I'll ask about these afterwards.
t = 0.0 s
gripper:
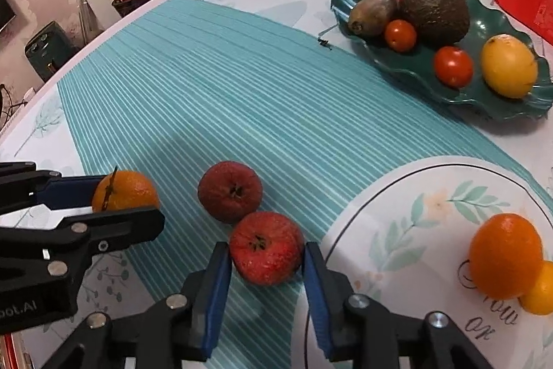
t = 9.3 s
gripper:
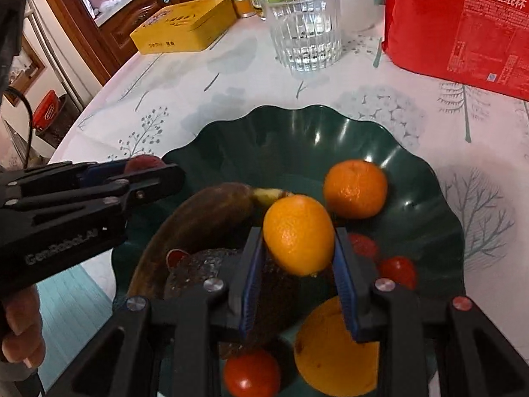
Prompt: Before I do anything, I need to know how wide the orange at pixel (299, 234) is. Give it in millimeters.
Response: 30 mm.

